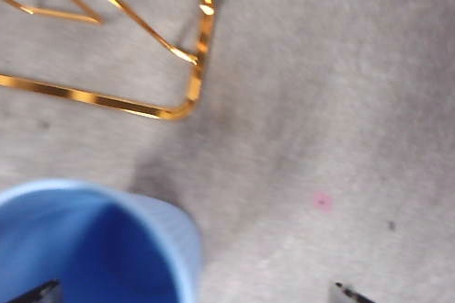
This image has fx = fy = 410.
Am I to the right of the blue cup, meaning I should slide left? Yes or no?

Yes

How far does the camera sit from the blue cup? Use cm.

~23.2 centimetres

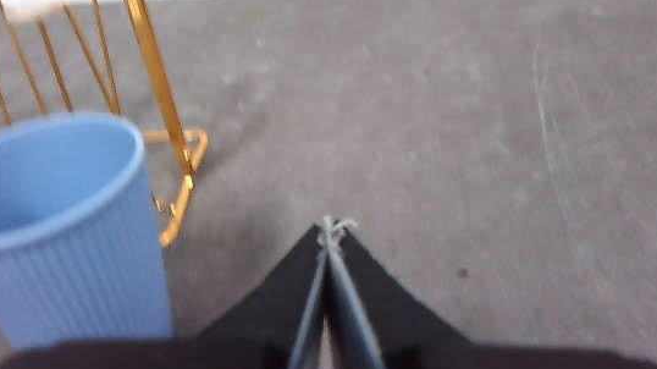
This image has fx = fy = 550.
Am I to the right of the blue cup, meaning I should slide left? Yes or no?

Yes

How far does the camera sit from the blue cup? Use cm.

~18.7 centimetres

